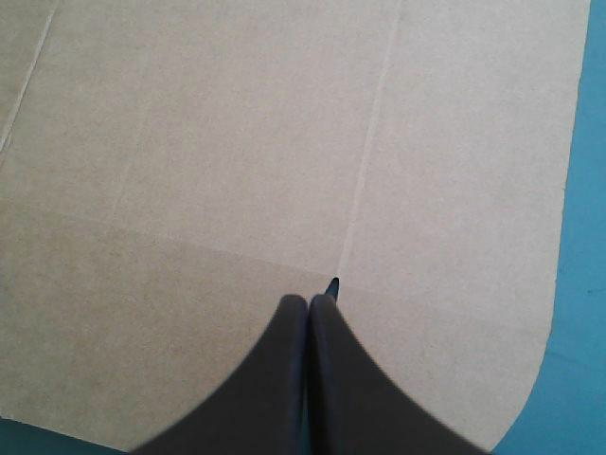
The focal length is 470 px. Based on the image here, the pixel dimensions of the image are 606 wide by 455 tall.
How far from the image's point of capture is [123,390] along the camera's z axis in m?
0.219

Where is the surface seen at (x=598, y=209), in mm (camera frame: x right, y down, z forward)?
(148, 2, 235)

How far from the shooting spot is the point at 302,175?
0.240 metres

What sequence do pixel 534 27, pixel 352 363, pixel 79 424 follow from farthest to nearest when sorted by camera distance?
pixel 534 27 > pixel 79 424 > pixel 352 363

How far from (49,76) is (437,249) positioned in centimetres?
22.2

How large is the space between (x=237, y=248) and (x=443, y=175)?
11.1 cm

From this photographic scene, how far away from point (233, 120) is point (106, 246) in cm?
9.0

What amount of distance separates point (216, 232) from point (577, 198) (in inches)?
7.14

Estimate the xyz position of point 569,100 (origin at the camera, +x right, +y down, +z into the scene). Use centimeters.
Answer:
(13.9, -5.4, 24.5)

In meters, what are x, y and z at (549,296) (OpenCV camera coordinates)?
(0.119, 0.044, 0.227)

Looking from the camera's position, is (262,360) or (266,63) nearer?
(262,360)

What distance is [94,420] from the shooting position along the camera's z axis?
0.216 meters

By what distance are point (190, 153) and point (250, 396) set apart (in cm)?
18.5

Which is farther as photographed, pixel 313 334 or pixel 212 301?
pixel 212 301

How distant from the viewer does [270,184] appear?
23.9cm

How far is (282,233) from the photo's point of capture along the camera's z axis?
0.234 metres

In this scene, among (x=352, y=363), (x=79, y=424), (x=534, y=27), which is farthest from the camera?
(x=534, y=27)

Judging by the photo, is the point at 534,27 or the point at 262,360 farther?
the point at 534,27

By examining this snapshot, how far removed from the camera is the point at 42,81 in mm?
251

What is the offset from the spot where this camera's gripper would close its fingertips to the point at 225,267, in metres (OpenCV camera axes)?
(-0.039, -0.001, 0.109)

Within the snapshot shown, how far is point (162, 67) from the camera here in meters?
0.252

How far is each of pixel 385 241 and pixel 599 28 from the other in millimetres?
164

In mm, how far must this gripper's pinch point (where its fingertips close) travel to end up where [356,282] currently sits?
110

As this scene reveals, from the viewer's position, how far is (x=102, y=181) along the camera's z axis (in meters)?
0.240

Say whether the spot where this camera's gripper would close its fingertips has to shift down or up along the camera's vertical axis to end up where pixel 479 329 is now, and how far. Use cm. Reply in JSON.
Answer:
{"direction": "down", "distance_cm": 2.7}

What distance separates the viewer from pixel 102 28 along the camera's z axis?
25.7 cm

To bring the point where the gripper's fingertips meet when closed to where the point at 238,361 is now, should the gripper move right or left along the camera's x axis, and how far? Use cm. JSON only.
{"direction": "left", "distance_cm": 3.1}
